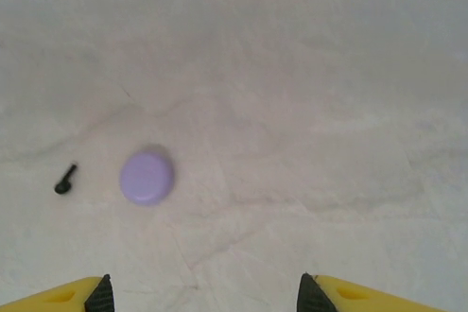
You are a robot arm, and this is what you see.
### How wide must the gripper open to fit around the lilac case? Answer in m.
about 0.049 metres

